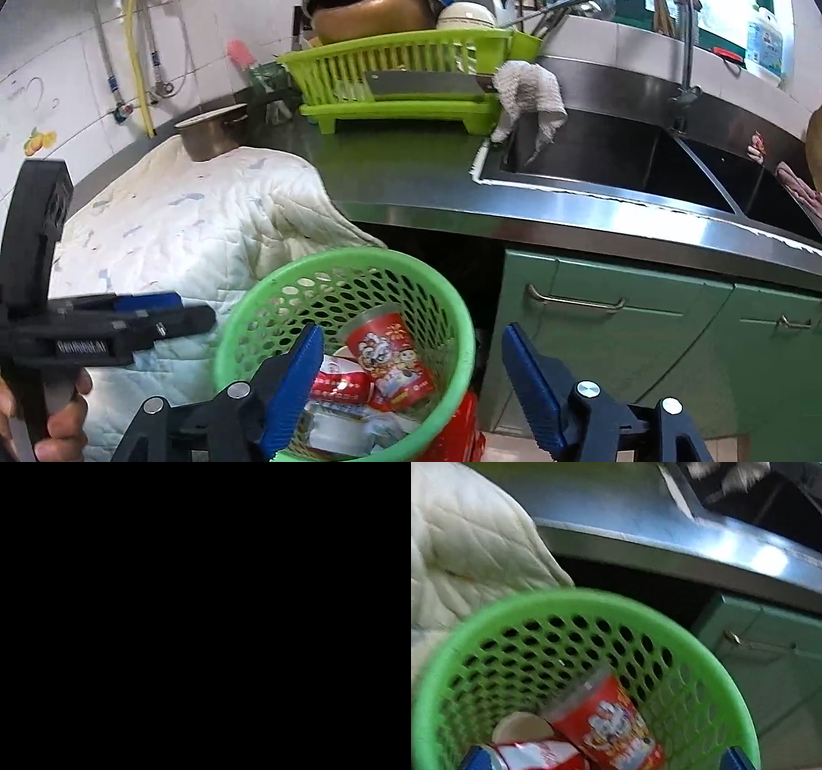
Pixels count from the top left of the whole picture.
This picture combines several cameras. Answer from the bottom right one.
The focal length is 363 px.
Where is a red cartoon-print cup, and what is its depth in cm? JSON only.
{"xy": [609, 735], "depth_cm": 32.4}
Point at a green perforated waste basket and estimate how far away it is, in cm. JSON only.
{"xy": [697, 688], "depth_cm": 33.7}
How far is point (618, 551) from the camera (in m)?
0.32
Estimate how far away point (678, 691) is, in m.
0.35
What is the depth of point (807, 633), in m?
0.44
